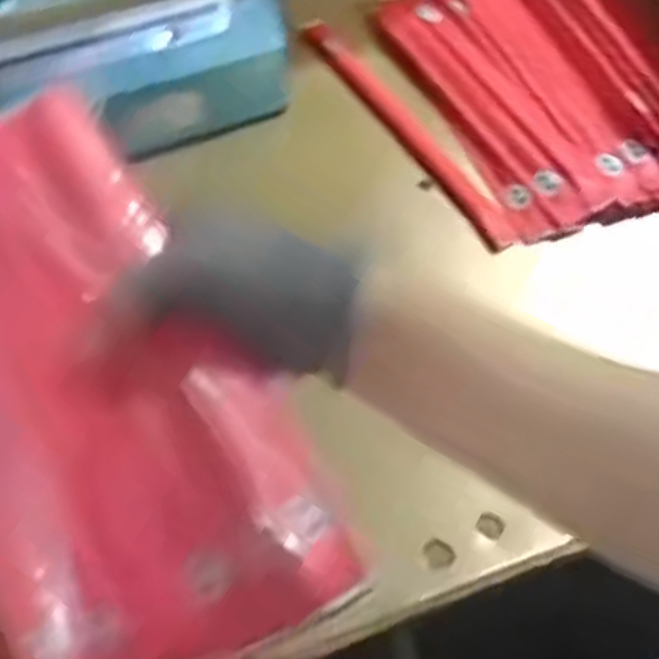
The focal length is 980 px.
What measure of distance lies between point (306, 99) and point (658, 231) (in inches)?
10.05

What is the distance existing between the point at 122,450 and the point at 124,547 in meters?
0.04

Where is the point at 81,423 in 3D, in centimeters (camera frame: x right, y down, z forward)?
(-9.7, 3.7, 37.9)

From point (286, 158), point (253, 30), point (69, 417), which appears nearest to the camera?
point (69, 417)

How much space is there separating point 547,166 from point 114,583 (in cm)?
42.6

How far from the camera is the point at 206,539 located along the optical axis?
1.252 ft

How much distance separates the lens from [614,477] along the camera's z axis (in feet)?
1.28

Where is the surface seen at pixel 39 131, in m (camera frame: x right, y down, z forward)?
(-0.121, -0.083, 0.397)

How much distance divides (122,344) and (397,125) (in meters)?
0.36

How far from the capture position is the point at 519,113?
0.69 meters

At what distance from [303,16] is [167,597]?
598 millimetres

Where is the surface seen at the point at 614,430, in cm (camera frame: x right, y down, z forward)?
(10.8, 3.8, 38.7)

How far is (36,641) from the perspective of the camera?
1.259 feet

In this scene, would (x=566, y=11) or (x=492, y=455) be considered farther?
(x=566, y=11)

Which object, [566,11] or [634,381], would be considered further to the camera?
[566,11]

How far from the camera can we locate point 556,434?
39.4 cm

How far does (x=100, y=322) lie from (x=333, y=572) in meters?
0.13

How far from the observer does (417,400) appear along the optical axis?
0.40 meters

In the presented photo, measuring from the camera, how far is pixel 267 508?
0.38 m

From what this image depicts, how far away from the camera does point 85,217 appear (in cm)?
39.9

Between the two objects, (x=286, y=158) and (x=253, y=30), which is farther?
(x=286, y=158)

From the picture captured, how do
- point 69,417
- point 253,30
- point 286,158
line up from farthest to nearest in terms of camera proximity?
point 286,158 > point 253,30 > point 69,417

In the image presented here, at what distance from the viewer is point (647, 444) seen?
1.261 ft
